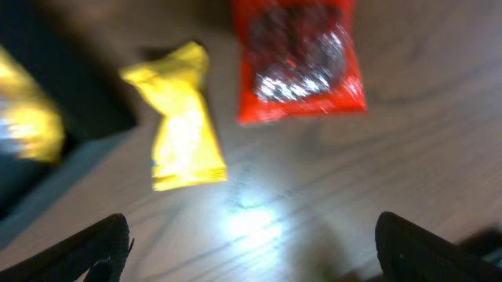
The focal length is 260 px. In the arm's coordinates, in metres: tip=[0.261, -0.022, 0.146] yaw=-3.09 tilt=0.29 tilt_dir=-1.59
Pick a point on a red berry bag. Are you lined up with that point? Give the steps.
Red berry bag: pixel (302, 81)
Where the gripper would land: (246, 152)
Gap right in the image: about 0.045 m
Gap up in the image: about 0.066 m
Image right, in the arm's axes = (cos(yaw), sin(yaw)) = (cos(-3.09), sin(-3.09)) = (-0.999, -0.052)
Image up, in the arm's axes = (-sin(yaw), cos(yaw)) = (0.052, -0.999)
Move = gap right * image right + gap up * image up = 0.045 * (-0.999, -0.052) + 0.066 * (0.052, -0.999) = (-0.042, -0.068) m
New position = tip + move = (0.261, -0.022) + (-0.042, -0.068) = (0.219, -0.090) m
Length of the move = sqrt((-0.042)^2 + (-0.068)^2) = 0.080 m
Lined up (within 0.02 m)? 0.080 >= 0.02, so no
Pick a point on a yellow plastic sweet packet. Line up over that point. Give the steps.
Yellow plastic sweet packet: pixel (189, 164)
Where the gripper would land: (246, 152)
Gap right in the image: about -0.051 m
Gap up in the image: about -0.008 m
Image right, in the arm's axes = (cos(yaw), sin(yaw)) = (cos(-3.09), sin(-3.09)) = (-0.999, -0.052)
Image up, in the arm's axes = (-sin(yaw), cos(yaw)) = (0.052, -0.999)
Move = gap right * image right + gap up * image up = -0.051 * (-0.999, -0.052) + (-0.008) * (0.052, -0.999) = (0.051, 0.011) m
New position = tip + move = (0.261, -0.022) + (0.051, 0.011) = (0.312, -0.011) m
Length of the move = sqrt(0.051^2 + 0.011^2) = 0.052 m
Lined up to begin with (within 0.02 m)? 0.052 >= 0.02, so no
